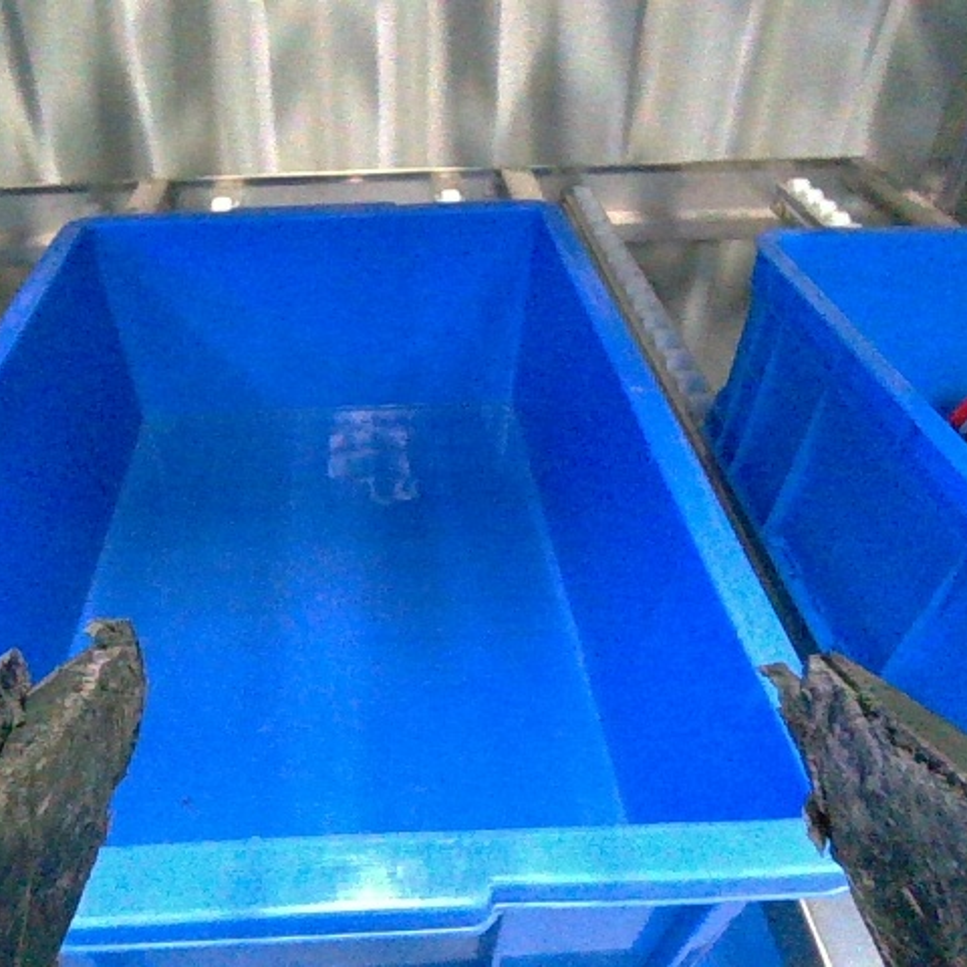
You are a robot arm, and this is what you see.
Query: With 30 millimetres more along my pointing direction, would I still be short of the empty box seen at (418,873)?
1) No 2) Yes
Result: 2
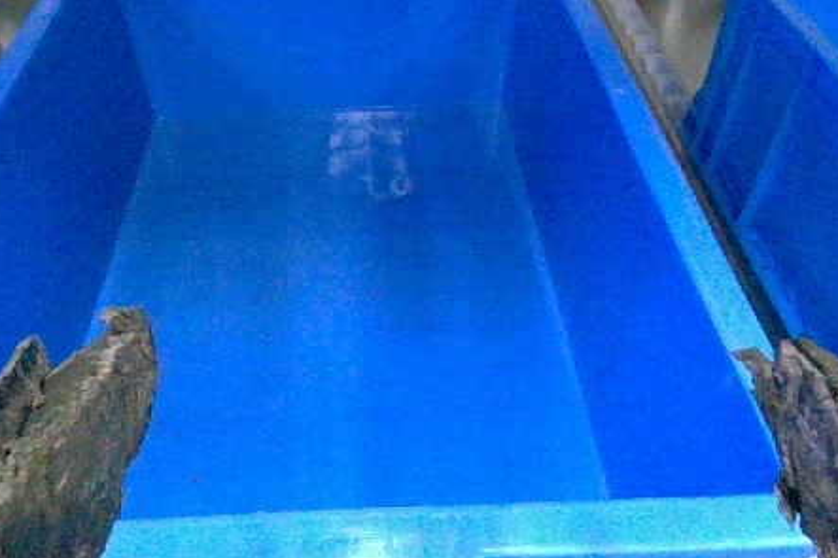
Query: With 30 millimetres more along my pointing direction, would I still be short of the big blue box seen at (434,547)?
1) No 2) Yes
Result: 2
